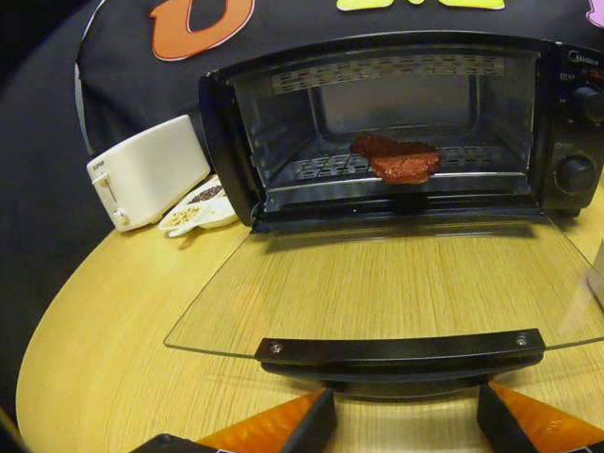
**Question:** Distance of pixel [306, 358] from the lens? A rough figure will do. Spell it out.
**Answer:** Twelve centimetres.

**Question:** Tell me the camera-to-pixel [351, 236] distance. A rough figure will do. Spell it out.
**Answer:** Twenty-eight centimetres.

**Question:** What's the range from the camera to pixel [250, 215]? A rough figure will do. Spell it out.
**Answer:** Twenty-nine centimetres.

